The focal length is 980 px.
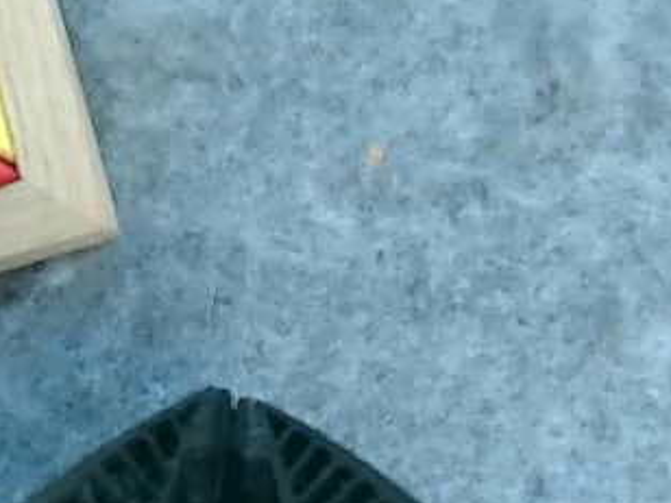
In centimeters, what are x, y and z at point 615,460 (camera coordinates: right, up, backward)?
(3.8, -2.9, -13.8)

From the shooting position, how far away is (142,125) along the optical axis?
14.0 cm

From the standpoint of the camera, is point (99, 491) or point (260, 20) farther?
point (260, 20)

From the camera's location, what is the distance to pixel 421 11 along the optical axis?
0.14 metres

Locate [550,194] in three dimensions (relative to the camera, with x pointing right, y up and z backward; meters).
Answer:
(0.031, 0.008, -0.142)

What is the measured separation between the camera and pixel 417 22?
144mm

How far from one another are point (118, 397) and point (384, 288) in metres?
0.04

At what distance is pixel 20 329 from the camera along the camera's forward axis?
5.35 inches

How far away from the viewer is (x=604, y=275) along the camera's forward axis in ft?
0.46

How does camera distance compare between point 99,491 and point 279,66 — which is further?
point 279,66

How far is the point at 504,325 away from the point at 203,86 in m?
0.06

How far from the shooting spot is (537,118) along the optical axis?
143 millimetres

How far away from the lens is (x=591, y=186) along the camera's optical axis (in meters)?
0.14

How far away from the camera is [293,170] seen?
141 mm

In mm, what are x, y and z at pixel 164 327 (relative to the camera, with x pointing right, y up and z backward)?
(-24, -11, -137)

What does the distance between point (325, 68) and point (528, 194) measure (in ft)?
0.11

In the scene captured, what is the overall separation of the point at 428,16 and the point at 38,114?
2.27 inches

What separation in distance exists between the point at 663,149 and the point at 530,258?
0.03 meters

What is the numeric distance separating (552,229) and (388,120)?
0.03 meters

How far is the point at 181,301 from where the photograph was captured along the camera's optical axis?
0.14 metres

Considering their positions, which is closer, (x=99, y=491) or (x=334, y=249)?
(x=99, y=491)
